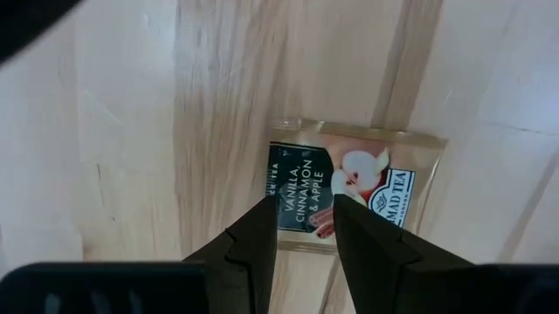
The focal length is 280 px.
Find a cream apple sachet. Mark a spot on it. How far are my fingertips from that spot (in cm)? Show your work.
Where the fingertips would meet: pixel (307, 209), depth ≈ 11.0 cm
Cream apple sachet: pixel (368, 164), depth ≈ 13.2 cm
Forward = object depth - fingertip depth = 13.2 - 11.0 = 2.2 cm
Right of the fingertips ≈ 3.0 cm
Down from the fingertips ≈ -1.7 cm
Straight-line distance = √(forward² + right² + down²) = √(2.2² + 3.0² + (-1.7)²) = 4.1 cm
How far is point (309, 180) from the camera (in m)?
0.136
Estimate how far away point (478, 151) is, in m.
0.127
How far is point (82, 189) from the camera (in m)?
0.144
